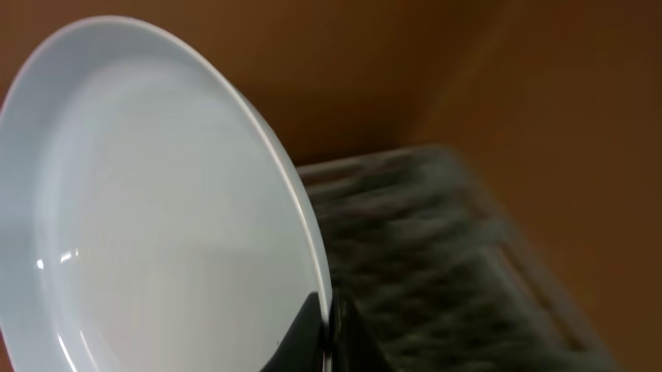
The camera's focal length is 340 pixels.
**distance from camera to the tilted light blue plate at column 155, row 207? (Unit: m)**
0.127 m

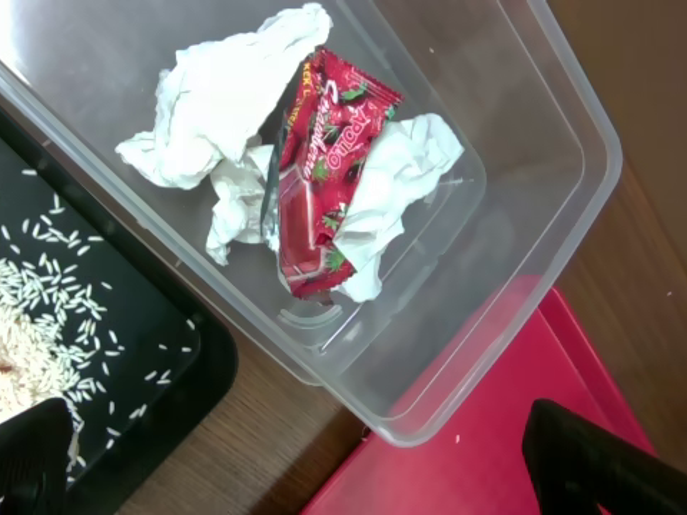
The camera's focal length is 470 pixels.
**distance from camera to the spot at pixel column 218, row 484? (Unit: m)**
0.264 m

